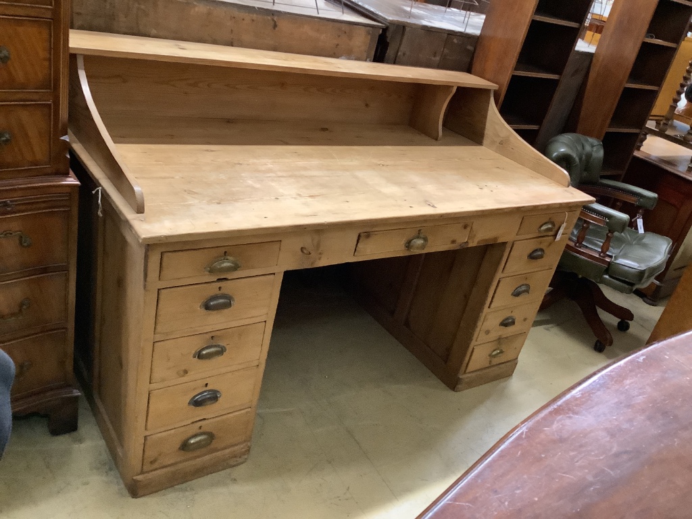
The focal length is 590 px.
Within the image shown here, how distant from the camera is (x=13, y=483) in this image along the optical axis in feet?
5.37

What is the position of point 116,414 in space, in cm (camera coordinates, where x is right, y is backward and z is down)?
(-68, -175, 46)

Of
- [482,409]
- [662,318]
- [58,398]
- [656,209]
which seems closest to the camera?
[58,398]

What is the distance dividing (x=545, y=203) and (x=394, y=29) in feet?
2.95

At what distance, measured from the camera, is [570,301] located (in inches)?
134

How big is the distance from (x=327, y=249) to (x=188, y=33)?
88 cm

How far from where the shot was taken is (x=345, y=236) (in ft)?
5.34

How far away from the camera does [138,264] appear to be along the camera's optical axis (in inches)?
55.0

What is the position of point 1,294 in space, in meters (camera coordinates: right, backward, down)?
(-0.88, -1.50, 0.09)

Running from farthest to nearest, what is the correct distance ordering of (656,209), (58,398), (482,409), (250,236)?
(656,209), (482,409), (58,398), (250,236)

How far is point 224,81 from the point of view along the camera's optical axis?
2.00 m

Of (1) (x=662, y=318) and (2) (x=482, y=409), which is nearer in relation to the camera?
(2) (x=482, y=409)

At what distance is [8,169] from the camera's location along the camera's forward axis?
1397 millimetres

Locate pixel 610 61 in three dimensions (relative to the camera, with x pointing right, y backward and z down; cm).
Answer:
(137, -306, -102)

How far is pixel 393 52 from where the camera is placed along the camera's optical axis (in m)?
2.34

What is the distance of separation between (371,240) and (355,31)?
3.12ft

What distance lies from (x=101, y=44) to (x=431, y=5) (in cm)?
203

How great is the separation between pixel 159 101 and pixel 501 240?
1239 millimetres

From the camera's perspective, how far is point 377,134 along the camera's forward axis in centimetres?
230

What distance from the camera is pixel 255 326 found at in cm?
165

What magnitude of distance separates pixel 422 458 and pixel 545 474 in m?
1.38

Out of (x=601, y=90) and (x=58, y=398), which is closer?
(x=58, y=398)

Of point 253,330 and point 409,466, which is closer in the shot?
point 253,330
